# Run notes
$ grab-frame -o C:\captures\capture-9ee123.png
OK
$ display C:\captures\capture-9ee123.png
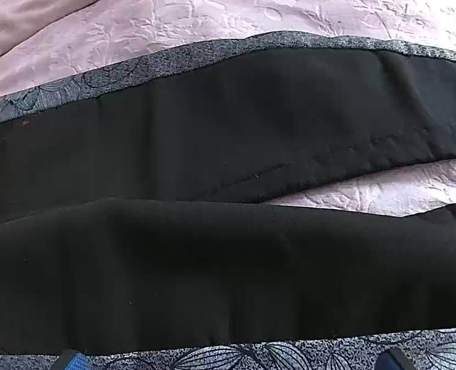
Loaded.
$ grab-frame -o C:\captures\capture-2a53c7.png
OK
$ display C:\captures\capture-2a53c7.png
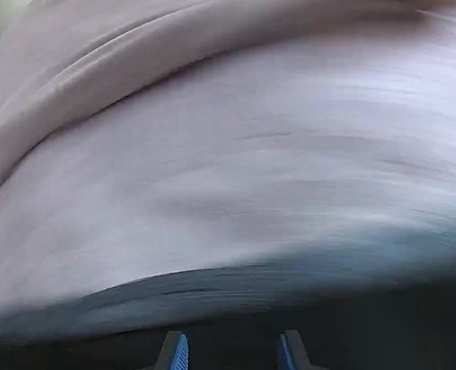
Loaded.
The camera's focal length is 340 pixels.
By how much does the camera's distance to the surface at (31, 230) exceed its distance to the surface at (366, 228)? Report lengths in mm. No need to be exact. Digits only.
79
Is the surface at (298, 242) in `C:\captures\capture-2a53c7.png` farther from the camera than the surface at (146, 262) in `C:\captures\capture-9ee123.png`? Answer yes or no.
no
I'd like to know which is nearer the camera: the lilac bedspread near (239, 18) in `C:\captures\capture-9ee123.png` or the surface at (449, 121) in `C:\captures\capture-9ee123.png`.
surface at (449, 121) in `C:\captures\capture-9ee123.png`
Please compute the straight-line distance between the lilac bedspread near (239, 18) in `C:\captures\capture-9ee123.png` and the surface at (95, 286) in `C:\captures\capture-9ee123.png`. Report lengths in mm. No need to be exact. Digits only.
333
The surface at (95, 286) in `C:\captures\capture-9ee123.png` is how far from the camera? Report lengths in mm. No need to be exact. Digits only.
226
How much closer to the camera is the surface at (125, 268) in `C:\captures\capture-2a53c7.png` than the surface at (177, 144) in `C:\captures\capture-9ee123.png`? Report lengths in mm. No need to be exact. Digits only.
106
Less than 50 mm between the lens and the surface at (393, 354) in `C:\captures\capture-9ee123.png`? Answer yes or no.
no
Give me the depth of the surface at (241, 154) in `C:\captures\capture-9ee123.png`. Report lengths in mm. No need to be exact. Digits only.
288
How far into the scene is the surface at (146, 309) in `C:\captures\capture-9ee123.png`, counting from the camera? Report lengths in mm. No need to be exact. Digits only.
222
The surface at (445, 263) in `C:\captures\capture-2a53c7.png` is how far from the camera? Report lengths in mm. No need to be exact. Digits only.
157
